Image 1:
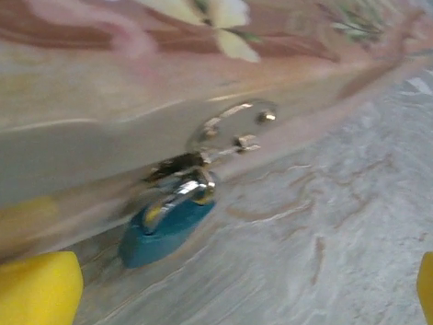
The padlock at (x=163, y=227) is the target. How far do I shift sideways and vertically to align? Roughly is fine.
left 2 cm / up 1 cm
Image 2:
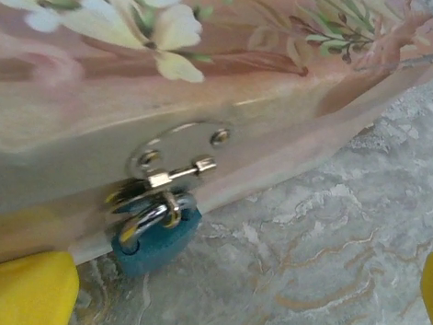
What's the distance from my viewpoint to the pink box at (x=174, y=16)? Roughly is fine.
approximately 8 cm
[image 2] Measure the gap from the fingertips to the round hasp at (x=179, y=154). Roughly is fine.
approximately 4 cm
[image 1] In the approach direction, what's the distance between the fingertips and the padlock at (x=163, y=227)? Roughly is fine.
approximately 1 cm
